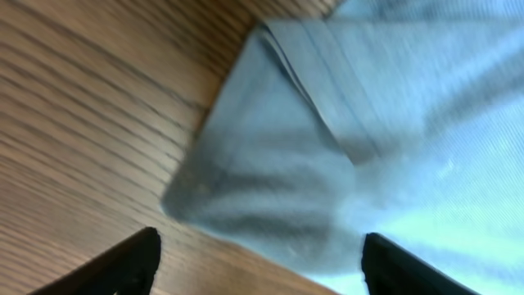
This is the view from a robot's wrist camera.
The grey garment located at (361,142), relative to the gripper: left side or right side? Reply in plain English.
Right, as far as I can tell.
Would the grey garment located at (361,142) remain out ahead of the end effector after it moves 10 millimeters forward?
Yes.
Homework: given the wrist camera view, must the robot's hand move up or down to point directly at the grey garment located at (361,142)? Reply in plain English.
It has to go up to point at the grey garment located at (361,142).
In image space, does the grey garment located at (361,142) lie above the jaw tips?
Yes.
